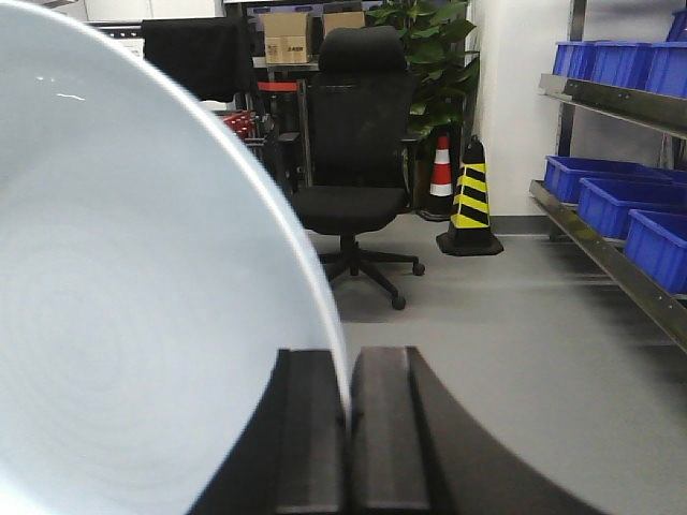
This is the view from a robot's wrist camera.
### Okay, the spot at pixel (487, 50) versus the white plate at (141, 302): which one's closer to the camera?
That's the white plate at (141, 302).

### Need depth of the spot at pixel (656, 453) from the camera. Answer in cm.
147 cm.

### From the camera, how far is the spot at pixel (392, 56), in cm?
About 230 cm.

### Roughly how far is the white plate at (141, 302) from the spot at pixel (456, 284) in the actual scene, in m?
That's roughly 2.40 m.

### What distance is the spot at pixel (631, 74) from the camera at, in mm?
The camera is 1816 mm from the spot at pixel (631, 74).

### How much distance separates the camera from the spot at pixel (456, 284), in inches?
I'd estimate 97 in.

